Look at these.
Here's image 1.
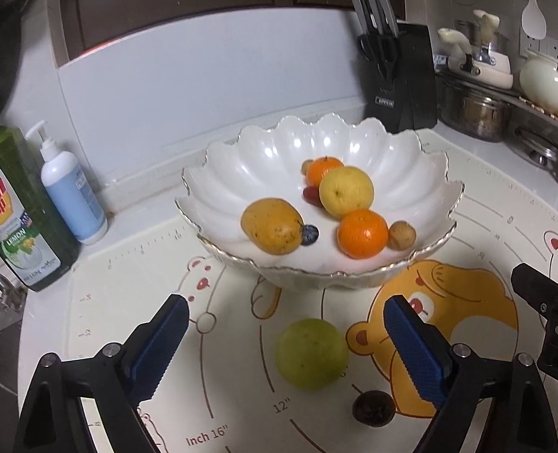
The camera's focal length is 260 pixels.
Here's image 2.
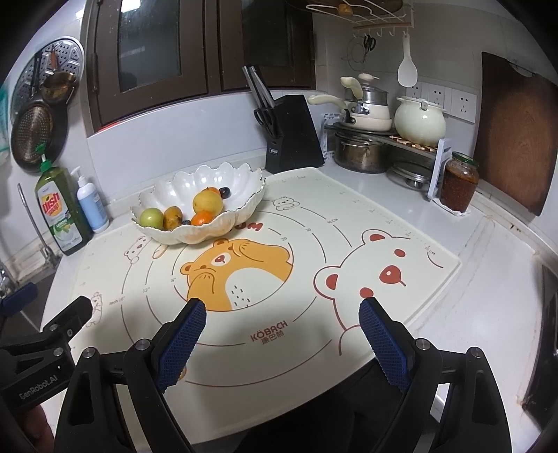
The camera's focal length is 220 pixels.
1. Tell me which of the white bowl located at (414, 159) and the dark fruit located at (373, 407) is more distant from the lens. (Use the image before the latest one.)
The white bowl.
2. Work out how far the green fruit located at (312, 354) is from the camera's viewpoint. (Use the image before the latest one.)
Roughly 0.137 meters.
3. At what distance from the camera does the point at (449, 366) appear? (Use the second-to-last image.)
Roughly 0.058 meters.
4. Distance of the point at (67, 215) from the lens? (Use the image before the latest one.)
Roughly 0.258 meters.
